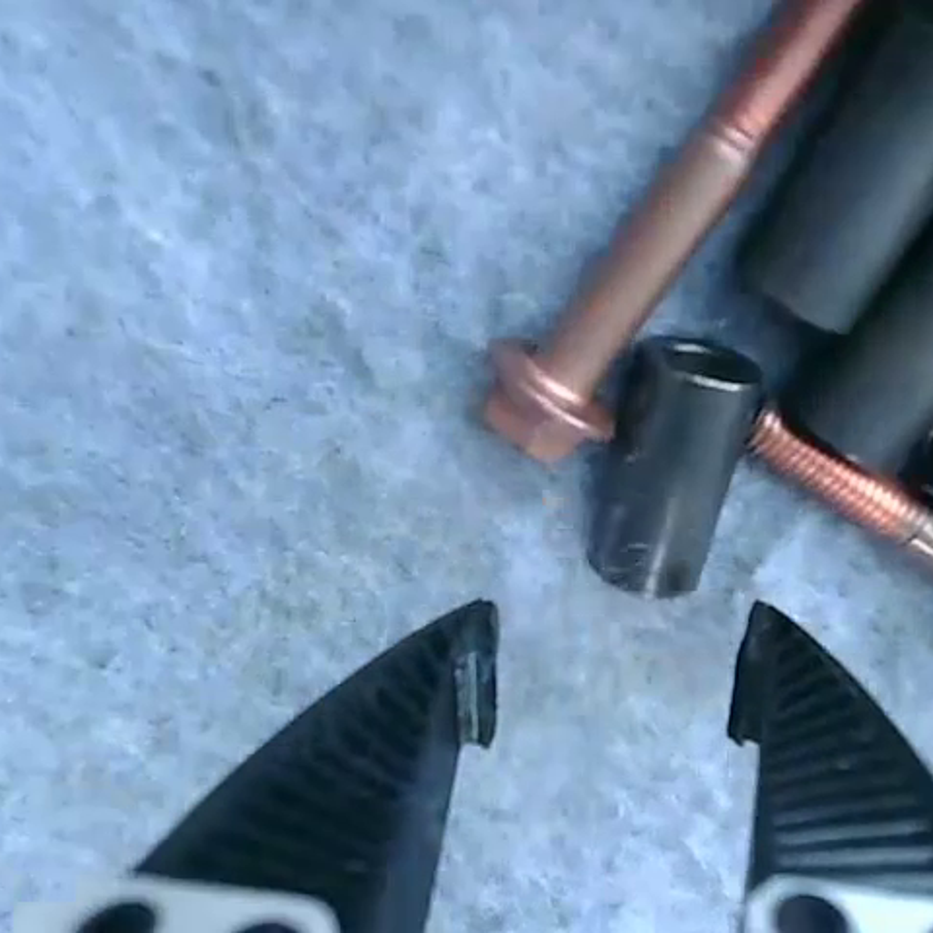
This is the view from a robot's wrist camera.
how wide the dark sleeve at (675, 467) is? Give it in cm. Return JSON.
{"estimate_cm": 1.8}
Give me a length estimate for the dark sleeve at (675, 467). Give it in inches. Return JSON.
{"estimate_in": 1.5}
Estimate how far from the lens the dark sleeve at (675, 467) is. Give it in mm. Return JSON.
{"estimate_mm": 120}
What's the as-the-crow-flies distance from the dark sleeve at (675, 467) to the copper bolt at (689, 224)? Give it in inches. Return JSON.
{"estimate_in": 1.3}
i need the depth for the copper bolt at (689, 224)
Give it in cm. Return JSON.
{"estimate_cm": 11.2}
